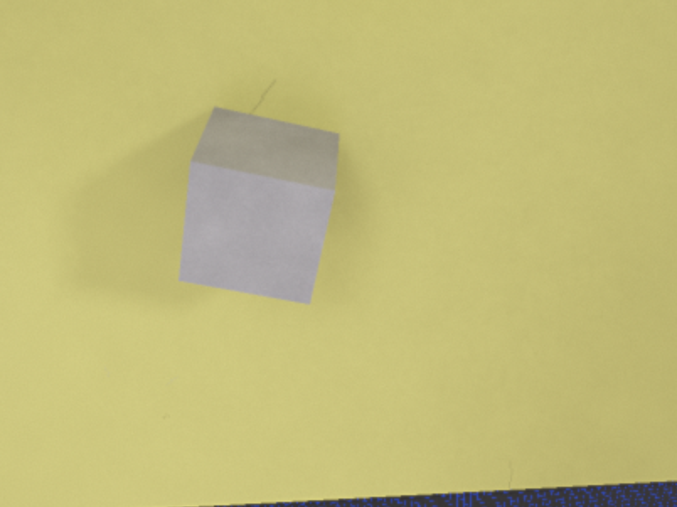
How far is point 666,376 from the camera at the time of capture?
0.28 meters

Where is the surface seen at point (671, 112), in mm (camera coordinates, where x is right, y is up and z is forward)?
(100, 43, 230)

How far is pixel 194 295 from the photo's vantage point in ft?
0.89

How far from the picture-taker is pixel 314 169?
214 millimetres

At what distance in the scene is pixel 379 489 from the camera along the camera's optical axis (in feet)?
1.05

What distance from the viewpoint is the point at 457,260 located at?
260mm

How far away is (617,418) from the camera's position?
0.30 m

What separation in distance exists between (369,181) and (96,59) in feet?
0.28

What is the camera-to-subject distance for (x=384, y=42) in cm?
22.3

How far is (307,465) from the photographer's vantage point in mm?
315

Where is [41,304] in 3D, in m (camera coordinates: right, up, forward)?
(-0.103, -0.018, 0.275)
